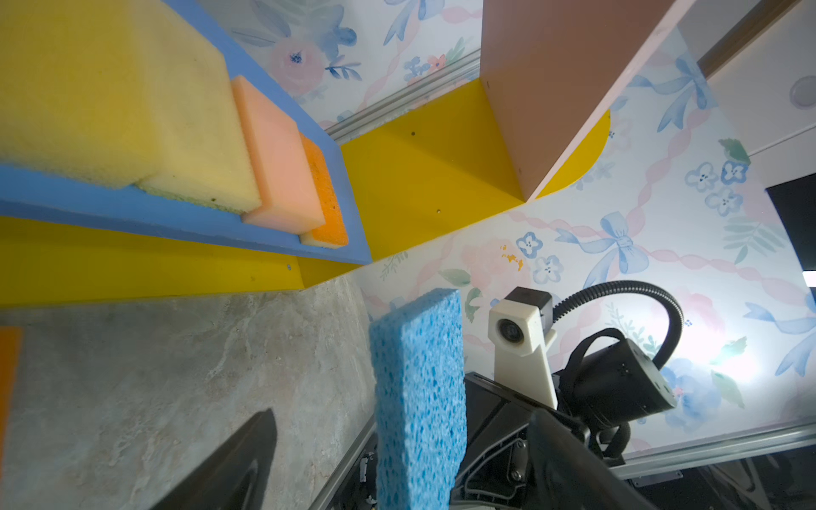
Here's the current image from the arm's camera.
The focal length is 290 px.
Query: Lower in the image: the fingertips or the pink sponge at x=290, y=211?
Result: the fingertips
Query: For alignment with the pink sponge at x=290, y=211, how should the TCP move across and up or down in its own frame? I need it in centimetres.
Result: 8.4 centimetres to the left / 2.1 centimetres up
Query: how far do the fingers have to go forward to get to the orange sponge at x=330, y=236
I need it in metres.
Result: around 0.217 metres
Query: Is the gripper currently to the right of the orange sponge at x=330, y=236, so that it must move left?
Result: yes
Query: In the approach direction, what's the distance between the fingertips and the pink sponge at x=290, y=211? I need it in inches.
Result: around 6.1 inches
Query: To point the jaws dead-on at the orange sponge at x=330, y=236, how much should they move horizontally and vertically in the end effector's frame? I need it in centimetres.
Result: 7.1 centimetres to the left / 2.3 centimetres down
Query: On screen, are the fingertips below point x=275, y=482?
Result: no
